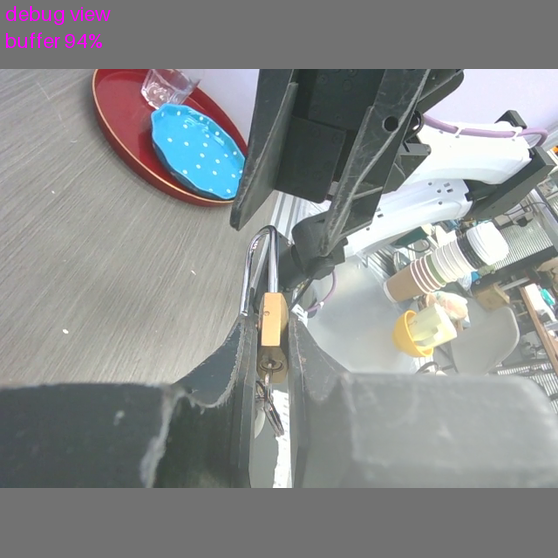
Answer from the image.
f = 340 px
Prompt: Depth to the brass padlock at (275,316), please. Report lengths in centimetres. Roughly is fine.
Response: approximately 14 centimetres

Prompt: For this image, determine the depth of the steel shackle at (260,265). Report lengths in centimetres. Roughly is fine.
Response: approximately 58 centimetres

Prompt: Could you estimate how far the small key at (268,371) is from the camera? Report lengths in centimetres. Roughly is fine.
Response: approximately 13 centimetres

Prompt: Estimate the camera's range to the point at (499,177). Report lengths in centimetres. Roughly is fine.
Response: approximately 44 centimetres

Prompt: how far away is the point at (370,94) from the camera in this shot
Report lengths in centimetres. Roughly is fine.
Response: approximately 19 centimetres

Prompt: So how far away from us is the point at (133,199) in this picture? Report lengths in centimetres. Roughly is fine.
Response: approximately 48 centimetres

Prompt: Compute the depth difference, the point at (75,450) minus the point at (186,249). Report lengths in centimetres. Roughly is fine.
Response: approximately -47 centimetres

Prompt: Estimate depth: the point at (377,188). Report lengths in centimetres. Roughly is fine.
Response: approximately 20 centimetres

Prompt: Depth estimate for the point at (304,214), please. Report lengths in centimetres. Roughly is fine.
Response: approximately 80 centimetres

